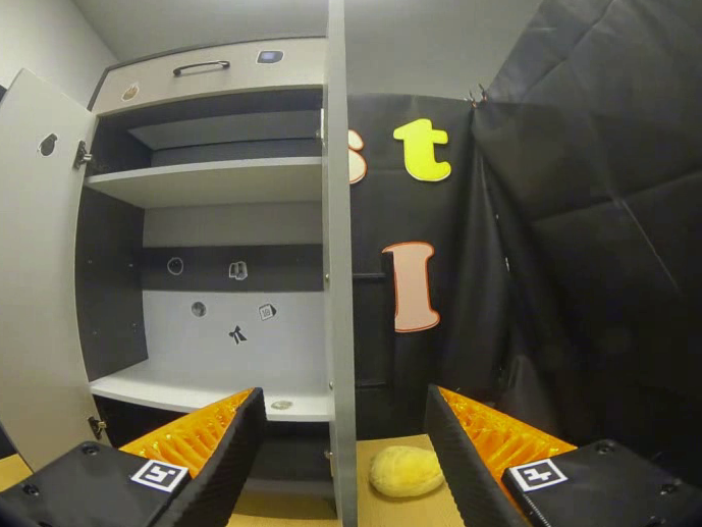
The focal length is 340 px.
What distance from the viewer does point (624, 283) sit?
1.425 ft

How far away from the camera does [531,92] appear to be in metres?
0.659

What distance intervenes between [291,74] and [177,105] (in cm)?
21.2

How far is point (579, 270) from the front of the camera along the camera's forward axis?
59.3cm

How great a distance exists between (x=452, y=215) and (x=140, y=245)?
0.961 meters

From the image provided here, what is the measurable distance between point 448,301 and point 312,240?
1.888 ft

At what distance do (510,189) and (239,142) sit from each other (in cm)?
77.9

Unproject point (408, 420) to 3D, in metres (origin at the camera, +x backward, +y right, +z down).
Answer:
(-0.998, 0.196, 0.611)

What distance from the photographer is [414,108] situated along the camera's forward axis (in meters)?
1.143

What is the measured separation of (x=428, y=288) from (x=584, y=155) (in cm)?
68.0

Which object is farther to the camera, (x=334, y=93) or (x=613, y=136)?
(x=613, y=136)

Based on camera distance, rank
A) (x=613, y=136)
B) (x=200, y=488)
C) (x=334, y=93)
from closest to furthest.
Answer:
(x=200, y=488)
(x=334, y=93)
(x=613, y=136)

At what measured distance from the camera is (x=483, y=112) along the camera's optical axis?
3.405 feet

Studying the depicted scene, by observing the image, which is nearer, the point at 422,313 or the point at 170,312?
the point at 170,312

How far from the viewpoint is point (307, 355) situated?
0.699 metres

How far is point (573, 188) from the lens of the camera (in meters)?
0.567

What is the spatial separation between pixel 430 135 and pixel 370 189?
359mm

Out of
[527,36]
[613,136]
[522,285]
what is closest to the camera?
[613,136]

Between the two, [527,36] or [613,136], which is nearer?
[613,136]

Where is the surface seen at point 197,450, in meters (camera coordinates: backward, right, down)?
(-0.088, -0.053, 0.074)

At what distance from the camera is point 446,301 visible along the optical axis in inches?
41.65

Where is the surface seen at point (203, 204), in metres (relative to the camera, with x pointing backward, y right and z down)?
(-0.680, -0.335, -0.150)

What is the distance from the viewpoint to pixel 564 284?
0.668 meters
